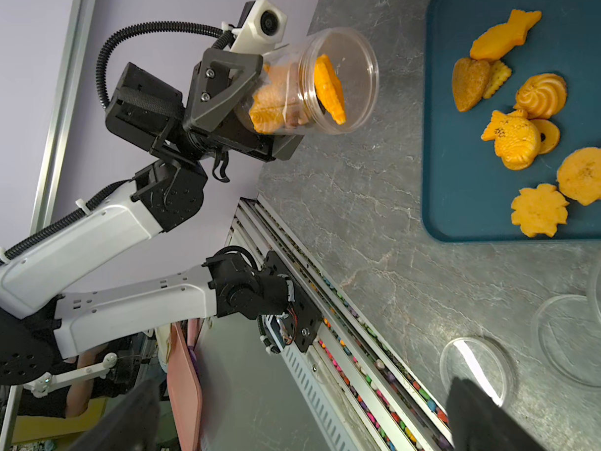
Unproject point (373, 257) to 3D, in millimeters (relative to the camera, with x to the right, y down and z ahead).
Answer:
(99, 39, 449)

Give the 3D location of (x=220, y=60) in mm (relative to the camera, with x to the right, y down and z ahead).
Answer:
(-65, -126, 268)

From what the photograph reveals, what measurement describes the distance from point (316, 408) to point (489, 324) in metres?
0.288

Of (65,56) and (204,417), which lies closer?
(65,56)

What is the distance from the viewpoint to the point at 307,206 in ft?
1.947

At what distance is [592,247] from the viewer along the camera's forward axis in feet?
0.866

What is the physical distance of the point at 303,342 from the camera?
1.769ft

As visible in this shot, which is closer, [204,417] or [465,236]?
[465,236]

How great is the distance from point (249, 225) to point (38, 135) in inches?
16.32

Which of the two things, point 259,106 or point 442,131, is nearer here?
point 259,106

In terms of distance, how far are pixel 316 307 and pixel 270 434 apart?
231 mm

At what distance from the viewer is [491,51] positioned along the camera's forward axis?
32.5 cm

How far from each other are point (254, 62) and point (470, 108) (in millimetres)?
247

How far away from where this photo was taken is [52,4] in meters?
0.512

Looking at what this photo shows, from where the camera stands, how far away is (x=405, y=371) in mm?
411

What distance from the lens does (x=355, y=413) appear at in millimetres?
441

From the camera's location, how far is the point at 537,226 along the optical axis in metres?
0.282

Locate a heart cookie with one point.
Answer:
(469, 82)
